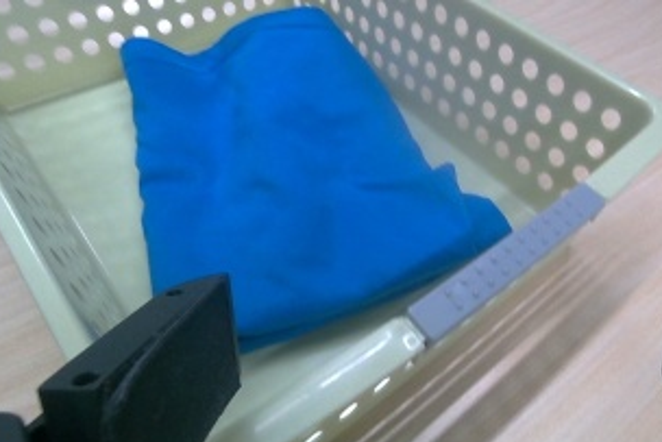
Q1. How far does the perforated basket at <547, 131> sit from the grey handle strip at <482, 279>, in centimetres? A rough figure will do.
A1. 13

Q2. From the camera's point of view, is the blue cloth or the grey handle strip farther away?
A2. blue cloth

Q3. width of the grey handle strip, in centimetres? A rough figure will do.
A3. 1

